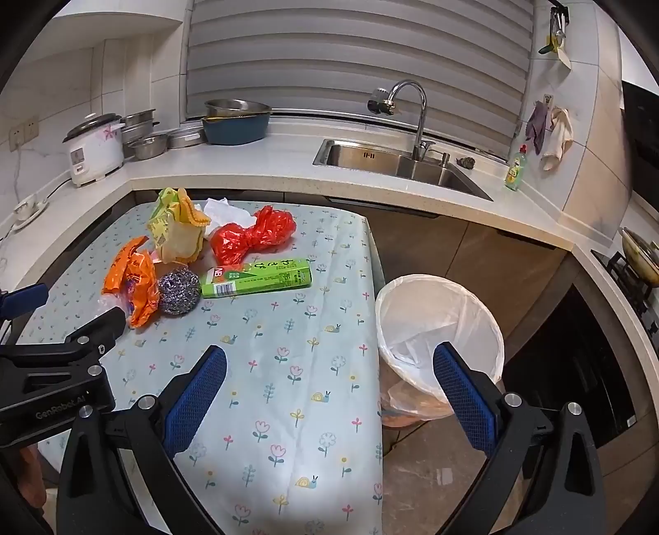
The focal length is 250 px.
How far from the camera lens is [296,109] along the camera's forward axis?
96.0cm

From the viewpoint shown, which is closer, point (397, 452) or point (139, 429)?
point (139, 429)

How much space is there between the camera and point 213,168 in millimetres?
599

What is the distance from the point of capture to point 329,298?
14.69 inches

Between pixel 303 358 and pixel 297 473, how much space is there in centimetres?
13.8

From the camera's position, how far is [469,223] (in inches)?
24.77

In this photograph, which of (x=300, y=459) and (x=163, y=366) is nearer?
(x=300, y=459)

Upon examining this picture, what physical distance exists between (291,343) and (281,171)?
452 millimetres

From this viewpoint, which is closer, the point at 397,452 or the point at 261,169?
the point at 261,169

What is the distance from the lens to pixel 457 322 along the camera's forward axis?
476 mm

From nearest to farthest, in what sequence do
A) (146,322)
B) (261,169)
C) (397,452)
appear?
(146,322) → (261,169) → (397,452)

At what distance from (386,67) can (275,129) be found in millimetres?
571

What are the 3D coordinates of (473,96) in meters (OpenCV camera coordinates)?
(0.663, -0.839, 0.830)

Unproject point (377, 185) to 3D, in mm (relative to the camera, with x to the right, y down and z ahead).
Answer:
(112, -221, 583)

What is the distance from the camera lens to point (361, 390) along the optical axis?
0.268 m

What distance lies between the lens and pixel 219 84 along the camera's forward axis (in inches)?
33.75

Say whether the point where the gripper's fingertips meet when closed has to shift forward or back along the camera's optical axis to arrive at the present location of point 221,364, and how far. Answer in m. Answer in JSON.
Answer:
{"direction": "back", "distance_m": 0.026}

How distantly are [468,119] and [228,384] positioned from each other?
133.4 centimetres

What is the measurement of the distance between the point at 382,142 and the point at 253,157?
60.0 cm

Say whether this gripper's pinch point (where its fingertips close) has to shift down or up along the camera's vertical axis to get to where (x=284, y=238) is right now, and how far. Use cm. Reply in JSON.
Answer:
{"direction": "up", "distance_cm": 10.3}

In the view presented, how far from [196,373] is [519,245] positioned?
34.78 inches

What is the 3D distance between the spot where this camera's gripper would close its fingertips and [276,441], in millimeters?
164

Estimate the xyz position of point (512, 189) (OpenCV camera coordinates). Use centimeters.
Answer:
(81.5, -39.4, 89.0)

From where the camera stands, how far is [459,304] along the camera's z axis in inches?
18.24

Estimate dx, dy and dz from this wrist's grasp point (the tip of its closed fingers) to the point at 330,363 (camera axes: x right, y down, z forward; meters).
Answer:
(-0.002, 0.066, 0.163)

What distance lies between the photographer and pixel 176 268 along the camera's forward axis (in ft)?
1.100

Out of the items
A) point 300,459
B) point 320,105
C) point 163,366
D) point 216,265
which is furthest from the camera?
point 320,105
